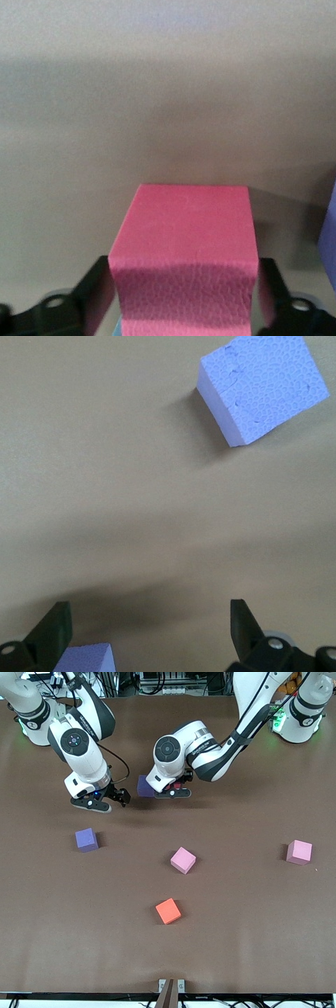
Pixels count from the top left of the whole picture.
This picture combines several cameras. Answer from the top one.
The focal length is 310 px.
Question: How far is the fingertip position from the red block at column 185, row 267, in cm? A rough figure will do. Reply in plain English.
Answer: Straight-line range from the fingertips to the red block at column 185, row 267: 5 centimeters.

